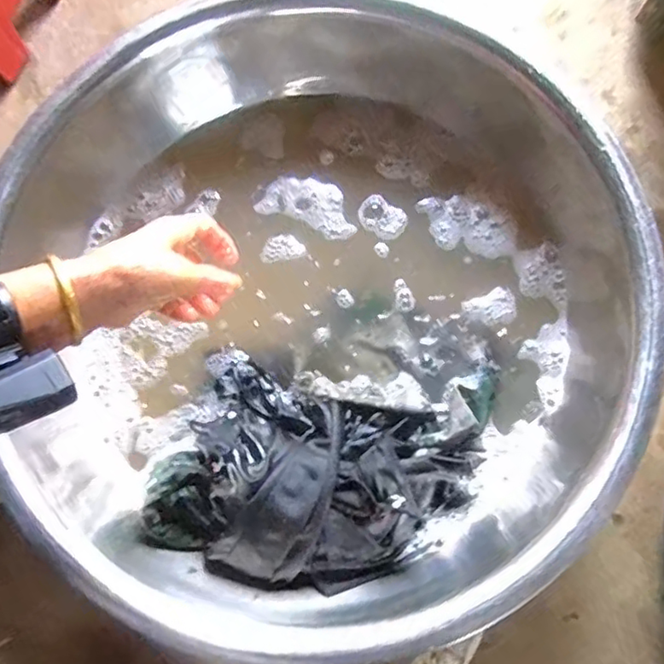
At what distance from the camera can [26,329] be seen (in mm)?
370

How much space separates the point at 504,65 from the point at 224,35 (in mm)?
300

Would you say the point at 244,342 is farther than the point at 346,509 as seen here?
Yes

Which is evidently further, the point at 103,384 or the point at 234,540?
the point at 103,384

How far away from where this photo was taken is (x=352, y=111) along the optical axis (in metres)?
0.710

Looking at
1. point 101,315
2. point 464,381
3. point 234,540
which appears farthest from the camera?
point 464,381

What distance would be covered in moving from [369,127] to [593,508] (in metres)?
0.471

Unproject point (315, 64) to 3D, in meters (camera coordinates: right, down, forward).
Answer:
(-0.020, -0.324, 0.727)

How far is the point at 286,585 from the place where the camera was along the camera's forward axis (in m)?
0.585

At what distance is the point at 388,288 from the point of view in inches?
26.80

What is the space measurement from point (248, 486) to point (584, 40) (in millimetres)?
736

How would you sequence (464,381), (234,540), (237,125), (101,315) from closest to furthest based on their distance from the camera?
1. (101,315)
2. (234,540)
3. (464,381)
4. (237,125)

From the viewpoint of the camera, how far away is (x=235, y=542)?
0.572m

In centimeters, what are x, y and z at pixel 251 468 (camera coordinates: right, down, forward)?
(-7.8, 13.2, 58.4)

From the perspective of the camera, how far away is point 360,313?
0.677 metres

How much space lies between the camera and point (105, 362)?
2.185 feet

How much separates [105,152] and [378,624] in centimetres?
56.9

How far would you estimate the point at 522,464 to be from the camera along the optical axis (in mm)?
632

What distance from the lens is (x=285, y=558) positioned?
56.8 centimetres

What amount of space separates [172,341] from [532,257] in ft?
1.360

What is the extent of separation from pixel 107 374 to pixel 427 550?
1.275 feet

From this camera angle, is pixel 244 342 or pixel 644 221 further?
pixel 244 342

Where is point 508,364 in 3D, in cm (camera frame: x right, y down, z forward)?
(19.1, 3.5, 65.5)
